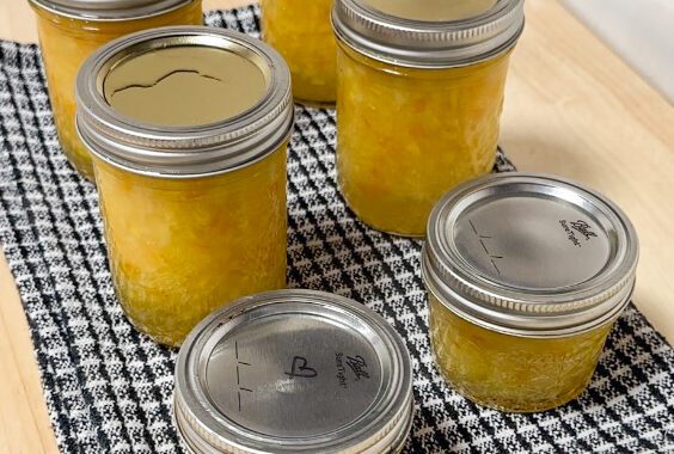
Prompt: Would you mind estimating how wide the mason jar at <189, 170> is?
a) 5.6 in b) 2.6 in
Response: b) 2.6 in

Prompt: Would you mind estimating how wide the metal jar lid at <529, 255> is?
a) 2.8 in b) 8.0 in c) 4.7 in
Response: a) 2.8 in

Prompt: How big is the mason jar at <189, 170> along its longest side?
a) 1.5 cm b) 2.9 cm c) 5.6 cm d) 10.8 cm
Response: d) 10.8 cm

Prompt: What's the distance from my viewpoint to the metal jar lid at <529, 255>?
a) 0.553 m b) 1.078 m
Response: a) 0.553 m

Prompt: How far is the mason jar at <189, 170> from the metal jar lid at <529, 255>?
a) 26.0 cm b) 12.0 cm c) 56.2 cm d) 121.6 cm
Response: b) 12.0 cm

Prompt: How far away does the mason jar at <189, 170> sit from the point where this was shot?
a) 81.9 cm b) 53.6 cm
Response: b) 53.6 cm

